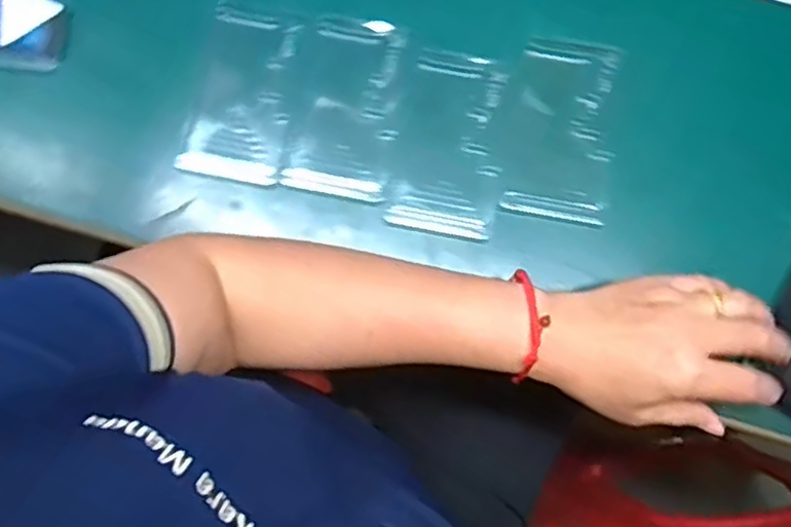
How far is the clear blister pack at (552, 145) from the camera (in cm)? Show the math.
Endpoints: (569, 40), (546, 219)
True span ≈ 12.6 cm
Apparent span = √((569 − 546)² + (219 − 40)²) = 180 px
Focal length ≈ 680 px
Distance = focal length × true span / apparent span = 680 × 12.6 / 180 = 47.6 cm
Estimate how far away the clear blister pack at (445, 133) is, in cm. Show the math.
Endpoints: (460, 52), (437, 234)
True span ≈ 12.7 cm
Apparent span = √((460 − 437)² + (234 − 52)²) = 183 px
Distance = focal length × true span / apparent span = 680 × 12.7 / 183 = 47.2 cm
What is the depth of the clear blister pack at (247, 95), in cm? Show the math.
Endpoints: (257, 11), (222, 179)
True span ≈ 12.2 cm
Apparent span = √((257 − 222)² + (179 − 11)²) = 172 px
Distance = focal length × true span / apparent span = 680 × 12.2 / 172 = 48.2 cm
